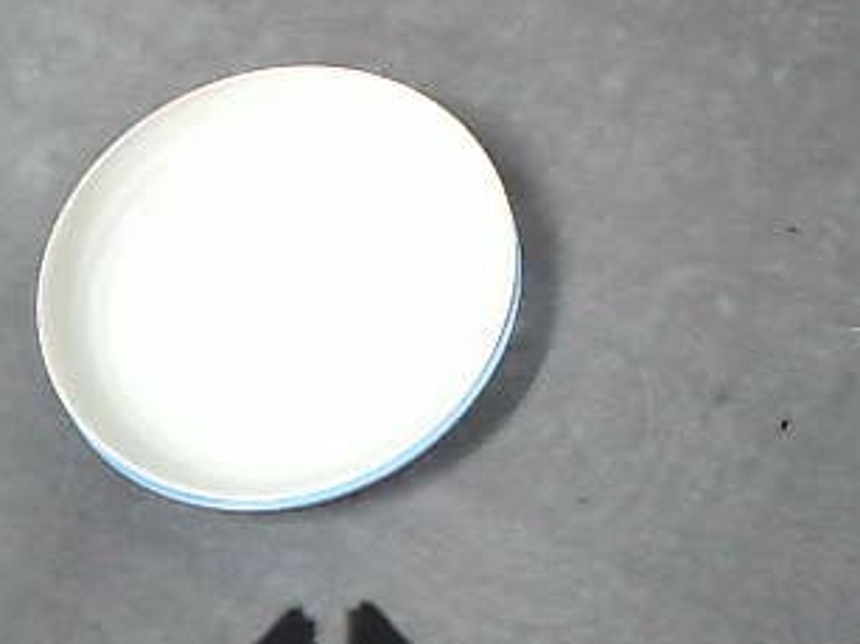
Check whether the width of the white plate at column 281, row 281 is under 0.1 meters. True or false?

false

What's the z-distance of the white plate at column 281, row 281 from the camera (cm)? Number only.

53.8

